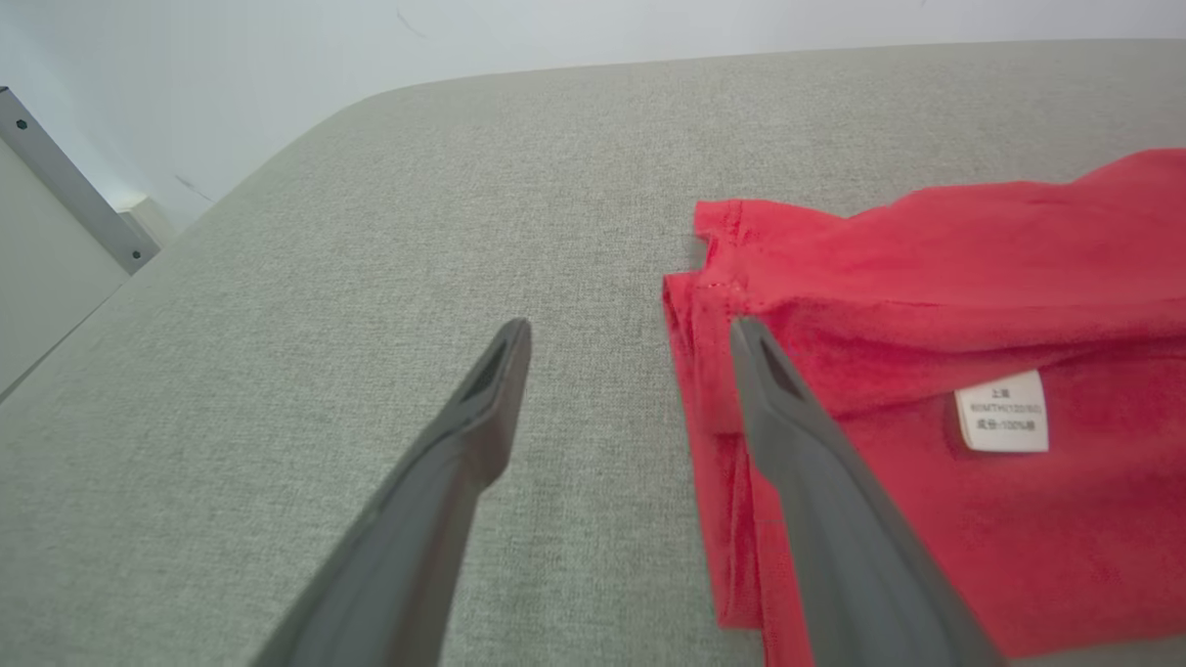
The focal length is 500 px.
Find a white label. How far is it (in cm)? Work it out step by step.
Pixel: (1002, 410)
Edges: (997, 381), (1008, 454)
Size in pixels = sqrt((1008 - 997)^2 + (454 - 381)^2) = 74 px
Real size ≈ 2.2 cm
Depth = focal length * real size / size in pixels = 500 * 2.2 / 74 = 14.9 cm
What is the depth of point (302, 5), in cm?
55.7
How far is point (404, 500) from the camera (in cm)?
6.6
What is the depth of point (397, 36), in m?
0.577
